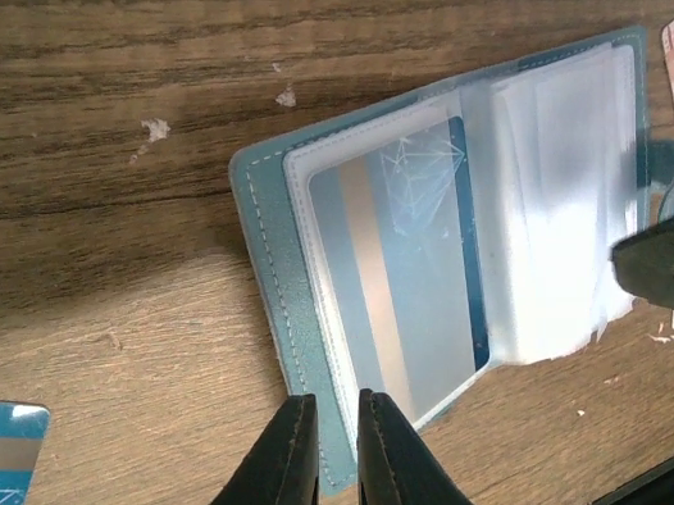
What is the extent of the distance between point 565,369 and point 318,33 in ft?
0.540

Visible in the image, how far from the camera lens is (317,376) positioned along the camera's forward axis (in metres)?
0.130

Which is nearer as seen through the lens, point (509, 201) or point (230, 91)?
point (230, 91)

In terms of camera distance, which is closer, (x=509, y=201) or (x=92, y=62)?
(x=92, y=62)

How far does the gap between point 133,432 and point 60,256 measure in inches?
2.03

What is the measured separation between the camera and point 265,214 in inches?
4.45

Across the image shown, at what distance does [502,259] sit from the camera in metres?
0.152

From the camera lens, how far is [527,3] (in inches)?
5.95

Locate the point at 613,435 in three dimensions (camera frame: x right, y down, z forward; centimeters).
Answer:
(13.0, 8.6, 23.6)

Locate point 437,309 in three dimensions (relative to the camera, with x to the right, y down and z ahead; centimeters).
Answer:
(3.0, 1.7, 14.9)

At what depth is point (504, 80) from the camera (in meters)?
0.136

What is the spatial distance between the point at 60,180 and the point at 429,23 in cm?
10.4

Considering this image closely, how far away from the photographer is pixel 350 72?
0.437 ft

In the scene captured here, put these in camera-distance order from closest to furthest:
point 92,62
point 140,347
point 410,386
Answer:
1. point 92,62
2. point 140,347
3. point 410,386

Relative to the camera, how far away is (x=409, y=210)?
0.440ft

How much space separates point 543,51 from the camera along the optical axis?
15.4 centimetres

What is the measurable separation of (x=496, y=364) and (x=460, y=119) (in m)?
0.087

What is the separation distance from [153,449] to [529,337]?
4.74 inches

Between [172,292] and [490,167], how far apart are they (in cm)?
9.3

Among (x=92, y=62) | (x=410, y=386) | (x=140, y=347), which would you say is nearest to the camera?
(x=92, y=62)

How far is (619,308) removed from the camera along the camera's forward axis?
0.600ft

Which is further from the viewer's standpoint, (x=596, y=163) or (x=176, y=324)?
(x=596, y=163)

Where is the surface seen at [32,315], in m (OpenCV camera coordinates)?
(-0.071, 0.015, 0.116)
